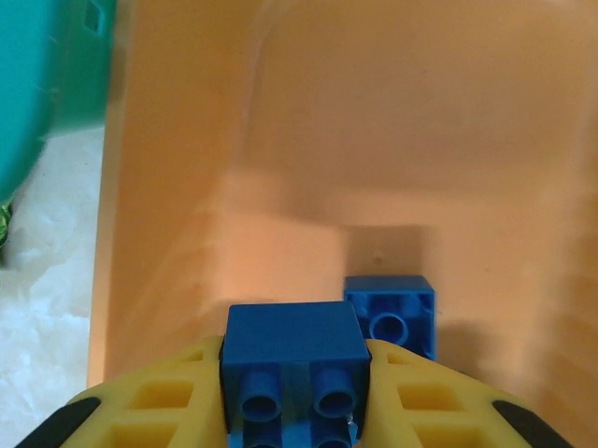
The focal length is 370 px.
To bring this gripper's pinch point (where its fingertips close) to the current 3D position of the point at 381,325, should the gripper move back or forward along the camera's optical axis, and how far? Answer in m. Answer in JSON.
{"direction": "forward", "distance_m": 0.039}

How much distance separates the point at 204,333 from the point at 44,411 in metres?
0.109

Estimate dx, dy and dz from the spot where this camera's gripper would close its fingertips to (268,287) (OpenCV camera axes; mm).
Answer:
(-11, -8, 66)

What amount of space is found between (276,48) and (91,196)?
10.8 centimetres

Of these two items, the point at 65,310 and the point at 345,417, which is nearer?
the point at 345,417

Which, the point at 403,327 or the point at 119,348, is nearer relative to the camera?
the point at 119,348

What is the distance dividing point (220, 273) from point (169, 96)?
0.258 feet

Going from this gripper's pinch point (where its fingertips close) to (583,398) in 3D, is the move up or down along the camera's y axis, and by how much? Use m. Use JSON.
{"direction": "down", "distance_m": 0.022}

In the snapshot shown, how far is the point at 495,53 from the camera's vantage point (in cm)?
13.4

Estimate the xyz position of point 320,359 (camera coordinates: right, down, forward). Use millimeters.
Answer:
(6, 27, 75)

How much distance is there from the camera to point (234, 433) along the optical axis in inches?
2.56

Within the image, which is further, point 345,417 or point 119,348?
point 119,348

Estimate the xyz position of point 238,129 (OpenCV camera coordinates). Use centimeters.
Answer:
(-2.2, -4.0, 15.1)

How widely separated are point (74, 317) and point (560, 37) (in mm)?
239

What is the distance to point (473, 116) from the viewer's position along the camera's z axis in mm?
138

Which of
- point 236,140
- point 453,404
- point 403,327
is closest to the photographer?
point 453,404

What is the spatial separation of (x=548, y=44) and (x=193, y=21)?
12.4cm

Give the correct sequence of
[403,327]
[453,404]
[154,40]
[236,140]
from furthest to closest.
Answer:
[236,140] → [403,327] → [154,40] → [453,404]

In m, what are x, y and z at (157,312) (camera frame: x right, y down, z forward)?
(-0.047, 0.030, 0.127)

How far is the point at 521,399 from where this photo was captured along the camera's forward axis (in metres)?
0.145

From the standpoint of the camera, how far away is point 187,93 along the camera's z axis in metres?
0.117

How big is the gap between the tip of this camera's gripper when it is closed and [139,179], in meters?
0.066

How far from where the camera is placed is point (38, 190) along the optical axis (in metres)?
0.175

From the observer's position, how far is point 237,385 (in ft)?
0.224

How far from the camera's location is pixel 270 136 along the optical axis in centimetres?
15.1

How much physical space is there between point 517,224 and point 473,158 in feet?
0.101

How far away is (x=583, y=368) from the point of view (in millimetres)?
121
